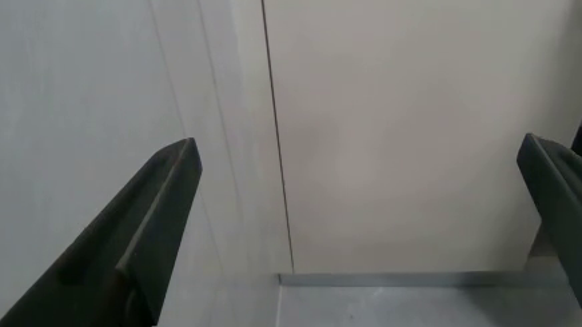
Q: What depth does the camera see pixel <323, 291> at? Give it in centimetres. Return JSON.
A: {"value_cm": 81.2}
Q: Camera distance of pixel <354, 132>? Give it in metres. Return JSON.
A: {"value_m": 0.584}
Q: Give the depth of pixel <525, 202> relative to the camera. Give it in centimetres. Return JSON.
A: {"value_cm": 64.5}
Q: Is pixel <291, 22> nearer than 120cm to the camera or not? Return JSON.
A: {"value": true}
